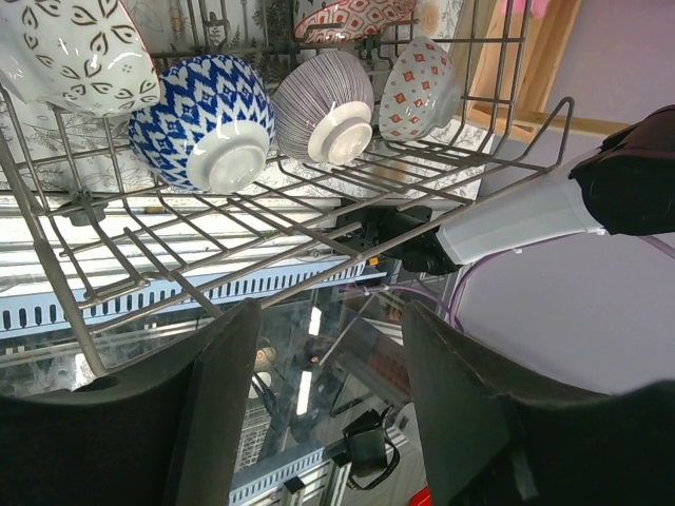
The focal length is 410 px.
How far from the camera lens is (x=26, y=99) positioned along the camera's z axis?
0.723 ft

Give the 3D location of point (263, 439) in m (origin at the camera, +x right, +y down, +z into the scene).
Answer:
(-0.114, 0.278, 0.639)

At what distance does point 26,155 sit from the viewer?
316 mm

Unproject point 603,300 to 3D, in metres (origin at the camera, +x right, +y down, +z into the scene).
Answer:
(0.456, 0.072, 0.698)

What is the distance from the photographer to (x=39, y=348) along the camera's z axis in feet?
1.24

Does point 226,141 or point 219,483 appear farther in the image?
point 226,141

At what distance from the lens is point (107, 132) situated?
0.31m

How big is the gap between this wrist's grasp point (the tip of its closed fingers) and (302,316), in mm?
449

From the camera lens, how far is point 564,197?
1.074ft

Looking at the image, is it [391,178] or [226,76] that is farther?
[391,178]

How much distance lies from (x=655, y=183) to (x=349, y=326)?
0.48 metres

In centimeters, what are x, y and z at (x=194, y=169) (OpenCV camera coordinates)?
(-10.2, -6.5, 29.8)

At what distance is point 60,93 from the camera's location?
214 millimetres

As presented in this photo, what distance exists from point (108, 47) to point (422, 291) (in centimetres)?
66.8

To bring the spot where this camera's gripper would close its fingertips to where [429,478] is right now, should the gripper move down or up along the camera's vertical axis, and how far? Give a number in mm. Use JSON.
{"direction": "down", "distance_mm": 43}

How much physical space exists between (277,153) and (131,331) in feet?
0.80

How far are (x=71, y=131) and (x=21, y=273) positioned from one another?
127 millimetres

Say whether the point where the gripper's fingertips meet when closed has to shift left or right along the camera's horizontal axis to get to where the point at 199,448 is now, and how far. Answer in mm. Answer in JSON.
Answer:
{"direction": "left", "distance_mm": 26}

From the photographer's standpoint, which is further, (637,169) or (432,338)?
(637,169)

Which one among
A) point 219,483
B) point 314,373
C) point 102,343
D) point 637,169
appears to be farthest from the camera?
point 314,373

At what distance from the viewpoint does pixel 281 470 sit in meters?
0.69

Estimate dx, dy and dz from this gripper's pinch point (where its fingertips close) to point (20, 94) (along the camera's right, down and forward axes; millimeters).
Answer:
(-162, -105, 67)

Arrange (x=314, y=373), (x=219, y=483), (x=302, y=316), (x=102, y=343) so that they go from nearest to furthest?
(x=219, y=483), (x=102, y=343), (x=302, y=316), (x=314, y=373)

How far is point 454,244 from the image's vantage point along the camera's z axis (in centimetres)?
46.2

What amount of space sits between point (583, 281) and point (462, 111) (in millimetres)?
389

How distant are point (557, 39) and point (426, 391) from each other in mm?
774

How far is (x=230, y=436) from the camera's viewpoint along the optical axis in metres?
0.12
